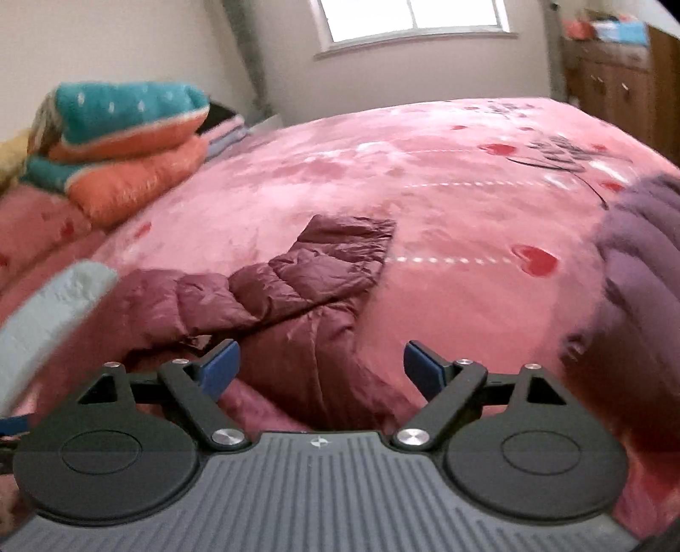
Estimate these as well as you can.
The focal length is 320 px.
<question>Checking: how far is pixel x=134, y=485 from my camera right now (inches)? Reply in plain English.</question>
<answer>The camera is separated from pixel x=134, y=485 by 1.6 in.</answer>
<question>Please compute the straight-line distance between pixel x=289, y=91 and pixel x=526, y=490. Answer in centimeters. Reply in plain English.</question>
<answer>A straight line from pixel x=289, y=91 to pixel x=526, y=490 would be 236.8 cm long.</answer>
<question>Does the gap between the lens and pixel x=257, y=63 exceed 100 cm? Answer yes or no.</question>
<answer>Yes.</answer>
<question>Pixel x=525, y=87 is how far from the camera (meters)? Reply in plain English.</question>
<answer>The distance from the camera to pixel x=525, y=87 is 1.532 m.</answer>
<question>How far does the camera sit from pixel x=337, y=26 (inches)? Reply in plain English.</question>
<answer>The distance from the camera to pixel x=337, y=26 is 63.7 in.</answer>
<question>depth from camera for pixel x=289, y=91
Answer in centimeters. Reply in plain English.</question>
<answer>From where the picture was taken, pixel x=289, y=91 is about 192.1 cm away.</answer>
